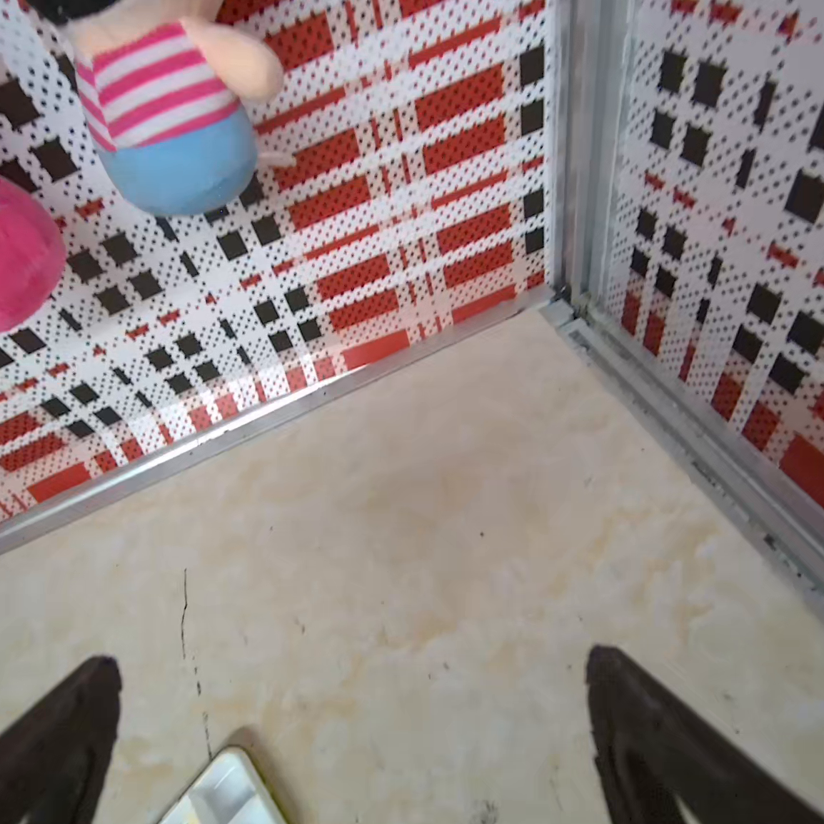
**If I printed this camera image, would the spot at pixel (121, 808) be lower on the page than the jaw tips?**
yes

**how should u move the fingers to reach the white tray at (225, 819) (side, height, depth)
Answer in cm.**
6.7 cm to the left, 21.1 cm down and 8.1 cm forward

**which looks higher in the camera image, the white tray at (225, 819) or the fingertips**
the fingertips

